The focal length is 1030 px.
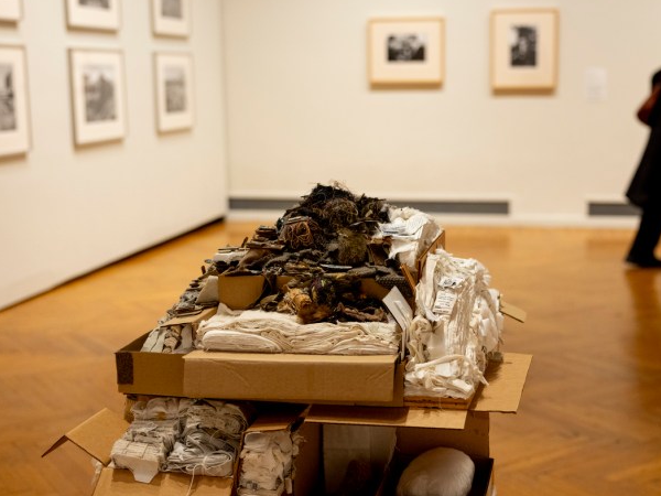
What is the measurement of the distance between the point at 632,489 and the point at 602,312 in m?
3.16

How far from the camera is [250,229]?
11.0m

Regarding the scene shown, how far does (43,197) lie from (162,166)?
225 cm

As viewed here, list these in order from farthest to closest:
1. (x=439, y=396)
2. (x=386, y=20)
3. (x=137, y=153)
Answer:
(x=386, y=20) > (x=137, y=153) > (x=439, y=396)

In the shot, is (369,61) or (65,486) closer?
(65,486)

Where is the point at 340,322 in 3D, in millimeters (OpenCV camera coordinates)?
(29, 208, 2875)

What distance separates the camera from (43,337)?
646cm

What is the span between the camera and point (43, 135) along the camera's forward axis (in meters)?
7.87

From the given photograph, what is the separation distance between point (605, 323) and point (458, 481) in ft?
12.7

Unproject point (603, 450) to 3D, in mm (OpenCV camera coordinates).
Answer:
(1159, 860, 4341)

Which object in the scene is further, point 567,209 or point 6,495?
point 567,209

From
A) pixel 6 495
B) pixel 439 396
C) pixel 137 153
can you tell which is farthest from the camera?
pixel 137 153

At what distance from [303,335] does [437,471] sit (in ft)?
2.00

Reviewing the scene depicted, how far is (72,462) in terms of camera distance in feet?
14.1

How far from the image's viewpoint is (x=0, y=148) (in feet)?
23.8

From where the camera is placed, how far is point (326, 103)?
11463mm

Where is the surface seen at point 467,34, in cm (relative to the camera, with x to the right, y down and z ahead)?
(148, -230, 1103)

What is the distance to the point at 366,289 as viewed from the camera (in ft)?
9.79

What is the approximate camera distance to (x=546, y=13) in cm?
1076

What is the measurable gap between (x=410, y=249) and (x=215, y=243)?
725 cm

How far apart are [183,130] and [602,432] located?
688 centimetres

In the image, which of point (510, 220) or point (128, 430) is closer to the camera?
point (128, 430)

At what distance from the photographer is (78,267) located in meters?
8.37
